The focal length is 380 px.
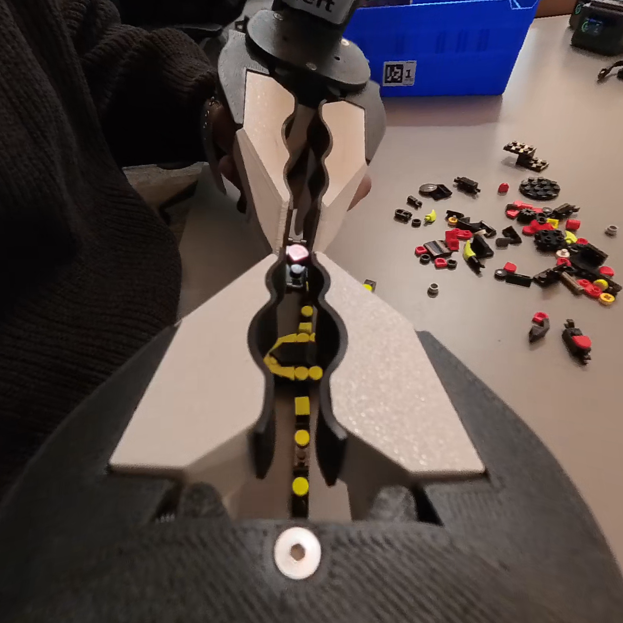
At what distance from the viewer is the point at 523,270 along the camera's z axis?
0.286 metres

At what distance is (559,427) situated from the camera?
0.695 feet

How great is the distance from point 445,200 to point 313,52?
195 mm

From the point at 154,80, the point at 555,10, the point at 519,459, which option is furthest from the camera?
the point at 555,10

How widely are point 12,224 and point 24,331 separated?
0.052m

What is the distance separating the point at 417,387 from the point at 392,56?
50.5 cm

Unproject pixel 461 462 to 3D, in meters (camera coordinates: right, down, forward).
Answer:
(0.025, 0.025, 0.068)

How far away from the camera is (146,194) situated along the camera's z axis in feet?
1.323

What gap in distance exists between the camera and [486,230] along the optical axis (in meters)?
0.312

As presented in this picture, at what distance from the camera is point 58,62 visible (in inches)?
8.86

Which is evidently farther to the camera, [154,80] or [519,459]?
[154,80]

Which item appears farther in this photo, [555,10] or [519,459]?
[555,10]

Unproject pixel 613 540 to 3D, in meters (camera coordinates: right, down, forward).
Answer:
(0.133, 0.100, 0.180)

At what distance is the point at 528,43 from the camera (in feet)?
1.928

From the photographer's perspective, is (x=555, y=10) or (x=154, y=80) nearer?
(x=154, y=80)

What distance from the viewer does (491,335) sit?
0.827 ft

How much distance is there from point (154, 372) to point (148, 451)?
0.063 ft

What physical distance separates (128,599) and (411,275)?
0.270 metres

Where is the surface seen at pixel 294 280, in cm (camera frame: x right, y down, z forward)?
(-0.6, -1.2, 14.5)

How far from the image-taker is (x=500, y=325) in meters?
0.256

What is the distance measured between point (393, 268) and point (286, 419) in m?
0.143

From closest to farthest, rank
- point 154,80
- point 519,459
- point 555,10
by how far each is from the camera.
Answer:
point 519,459
point 154,80
point 555,10

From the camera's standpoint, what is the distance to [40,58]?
216 mm
